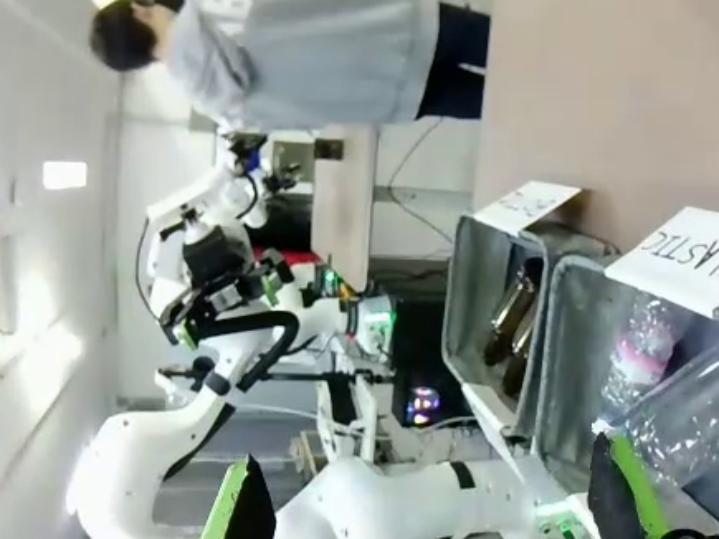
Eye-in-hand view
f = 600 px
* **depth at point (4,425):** 268cm
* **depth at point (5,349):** 283cm
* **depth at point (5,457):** 263cm
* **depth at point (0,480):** 252cm
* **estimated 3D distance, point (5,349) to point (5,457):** 57cm
